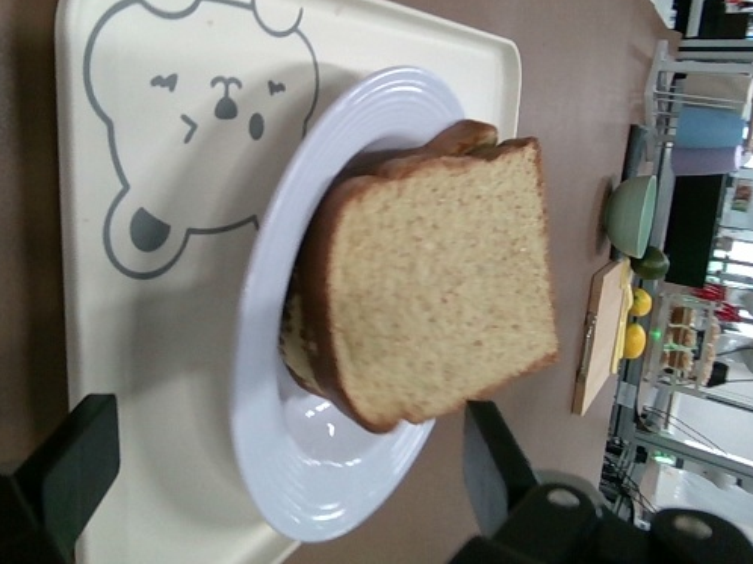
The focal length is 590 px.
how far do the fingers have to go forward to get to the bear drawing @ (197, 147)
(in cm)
about 5.7 cm
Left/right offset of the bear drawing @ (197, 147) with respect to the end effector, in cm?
left 3.8 cm
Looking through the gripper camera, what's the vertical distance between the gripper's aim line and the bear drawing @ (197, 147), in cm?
up 8.0 cm
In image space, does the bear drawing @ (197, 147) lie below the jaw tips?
no
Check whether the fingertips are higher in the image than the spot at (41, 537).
yes
